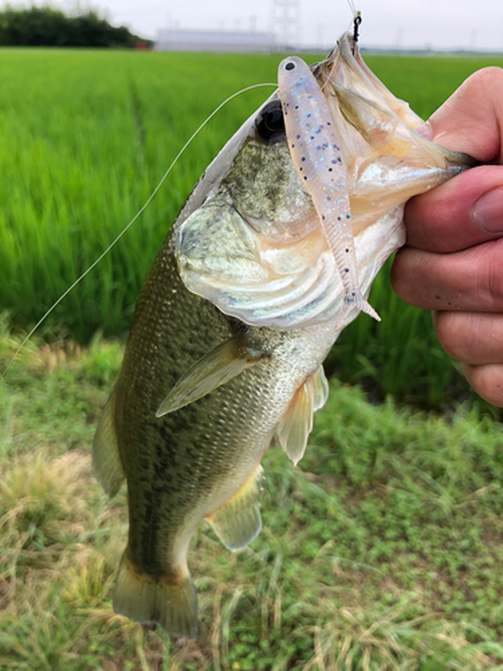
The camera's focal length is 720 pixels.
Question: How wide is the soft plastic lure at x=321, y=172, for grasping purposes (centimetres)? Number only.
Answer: 1.5

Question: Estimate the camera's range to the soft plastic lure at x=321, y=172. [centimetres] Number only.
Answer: 22.7

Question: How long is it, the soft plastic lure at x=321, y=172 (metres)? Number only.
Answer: 0.087

